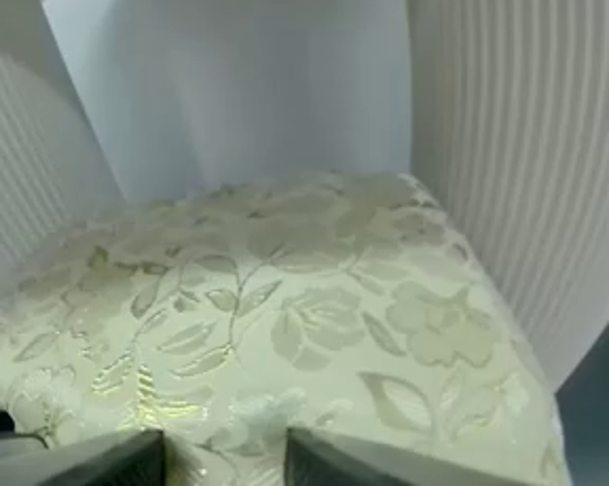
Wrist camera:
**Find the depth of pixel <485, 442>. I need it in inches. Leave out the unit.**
4

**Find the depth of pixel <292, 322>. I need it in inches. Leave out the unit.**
5

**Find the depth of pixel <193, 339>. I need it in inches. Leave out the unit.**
5

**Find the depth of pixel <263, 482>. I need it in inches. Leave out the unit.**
4

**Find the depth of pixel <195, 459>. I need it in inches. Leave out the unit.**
4

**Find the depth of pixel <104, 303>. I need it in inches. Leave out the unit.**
5

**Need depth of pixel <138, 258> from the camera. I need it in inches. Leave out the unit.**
6

